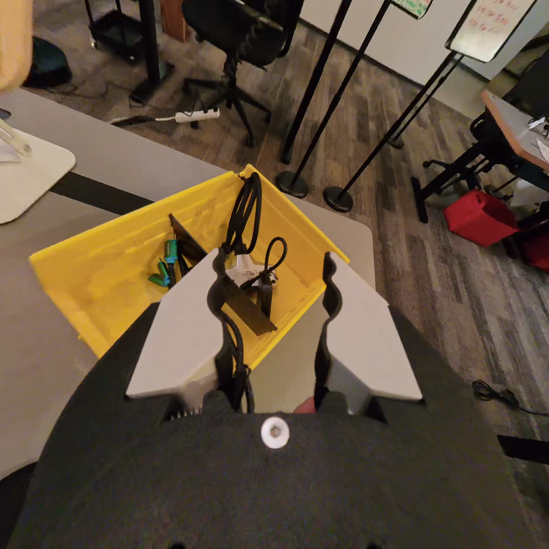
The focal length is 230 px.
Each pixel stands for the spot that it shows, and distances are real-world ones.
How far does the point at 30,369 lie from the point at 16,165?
0.300m

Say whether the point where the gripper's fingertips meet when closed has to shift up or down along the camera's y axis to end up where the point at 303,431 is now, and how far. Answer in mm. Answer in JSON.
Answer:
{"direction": "down", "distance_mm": 49}

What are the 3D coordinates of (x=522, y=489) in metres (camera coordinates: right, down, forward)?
(1.254, 1.091, 1.166)

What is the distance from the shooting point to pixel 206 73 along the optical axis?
1917 millimetres

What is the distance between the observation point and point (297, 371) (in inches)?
13.35

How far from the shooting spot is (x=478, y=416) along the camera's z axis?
5.6cm

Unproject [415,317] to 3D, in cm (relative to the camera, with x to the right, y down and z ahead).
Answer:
(89.2, 27.5, 146.1)

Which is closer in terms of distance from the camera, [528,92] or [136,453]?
[136,453]

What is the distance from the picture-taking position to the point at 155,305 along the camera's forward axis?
89 millimetres

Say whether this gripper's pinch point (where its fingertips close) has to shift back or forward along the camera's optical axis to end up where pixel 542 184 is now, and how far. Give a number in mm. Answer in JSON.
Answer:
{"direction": "forward", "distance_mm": 1340}

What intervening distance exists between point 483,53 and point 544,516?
7.133 ft

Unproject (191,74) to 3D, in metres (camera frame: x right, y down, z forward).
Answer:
(-0.665, -1.605, 1.845)

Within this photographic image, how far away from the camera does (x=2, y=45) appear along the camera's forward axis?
0.195 m

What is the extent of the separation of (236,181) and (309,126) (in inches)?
84.01

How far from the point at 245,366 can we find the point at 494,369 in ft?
6.487

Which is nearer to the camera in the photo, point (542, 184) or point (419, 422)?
point (419, 422)

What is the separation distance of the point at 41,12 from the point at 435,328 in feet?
11.198

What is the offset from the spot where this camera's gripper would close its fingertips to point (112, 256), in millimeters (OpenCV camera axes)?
(-191, -6, 118)

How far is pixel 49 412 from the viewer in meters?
0.240

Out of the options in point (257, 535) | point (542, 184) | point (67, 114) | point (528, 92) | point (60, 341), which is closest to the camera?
point (257, 535)

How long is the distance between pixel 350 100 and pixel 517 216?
90.74 inches

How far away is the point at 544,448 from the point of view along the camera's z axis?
0.942m

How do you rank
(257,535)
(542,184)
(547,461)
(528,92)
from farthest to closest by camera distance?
(528,92), (542,184), (547,461), (257,535)

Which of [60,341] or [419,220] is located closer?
[60,341]

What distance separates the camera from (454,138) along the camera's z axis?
10.259 ft

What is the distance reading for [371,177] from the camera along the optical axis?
2.030m

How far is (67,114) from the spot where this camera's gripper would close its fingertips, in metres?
0.527
